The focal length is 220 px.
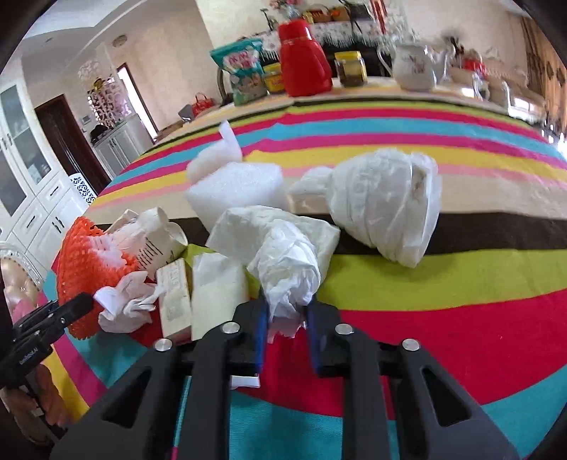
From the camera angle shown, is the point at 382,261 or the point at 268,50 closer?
the point at 382,261

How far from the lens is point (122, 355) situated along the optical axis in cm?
13.5

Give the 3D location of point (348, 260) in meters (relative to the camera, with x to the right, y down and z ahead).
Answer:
(0.045, 0.020, 0.153)

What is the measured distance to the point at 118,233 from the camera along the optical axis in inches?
7.06

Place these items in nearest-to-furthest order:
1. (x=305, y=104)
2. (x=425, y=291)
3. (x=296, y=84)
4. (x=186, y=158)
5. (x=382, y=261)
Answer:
(x=425, y=291), (x=382, y=261), (x=186, y=158), (x=305, y=104), (x=296, y=84)

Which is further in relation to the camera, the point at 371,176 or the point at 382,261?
the point at 382,261

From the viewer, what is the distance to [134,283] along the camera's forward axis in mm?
142

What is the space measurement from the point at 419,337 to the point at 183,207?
0.950 feet

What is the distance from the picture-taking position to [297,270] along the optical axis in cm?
10.2

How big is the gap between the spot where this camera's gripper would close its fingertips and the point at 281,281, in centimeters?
3.1

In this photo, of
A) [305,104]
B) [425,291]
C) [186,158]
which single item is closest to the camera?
[425,291]

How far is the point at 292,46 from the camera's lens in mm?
419

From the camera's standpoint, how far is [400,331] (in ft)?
0.351

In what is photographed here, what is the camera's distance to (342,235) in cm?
17.0

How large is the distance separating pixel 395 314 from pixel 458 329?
1.75 inches

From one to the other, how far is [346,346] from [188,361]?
0.057 m

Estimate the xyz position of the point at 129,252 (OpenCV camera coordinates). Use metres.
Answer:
(-0.147, 0.018, 0.169)

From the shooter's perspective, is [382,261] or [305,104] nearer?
[382,261]

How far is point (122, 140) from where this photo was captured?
2.283 metres

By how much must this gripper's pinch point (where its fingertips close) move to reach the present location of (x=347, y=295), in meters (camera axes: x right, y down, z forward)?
(0.039, 0.004, 0.006)

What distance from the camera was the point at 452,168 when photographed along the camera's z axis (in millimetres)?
186

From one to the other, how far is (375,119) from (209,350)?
0.382m

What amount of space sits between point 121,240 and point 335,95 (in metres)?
0.543

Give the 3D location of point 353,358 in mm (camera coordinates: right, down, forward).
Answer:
(22, 41, 61)

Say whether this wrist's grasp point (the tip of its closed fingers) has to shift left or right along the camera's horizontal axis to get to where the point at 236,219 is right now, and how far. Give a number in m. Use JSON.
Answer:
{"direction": "left", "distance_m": 0.032}

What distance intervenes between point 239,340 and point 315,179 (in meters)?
0.138

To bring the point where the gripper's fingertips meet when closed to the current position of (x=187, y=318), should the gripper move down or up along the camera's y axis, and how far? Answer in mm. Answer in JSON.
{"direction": "down", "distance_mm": 23}
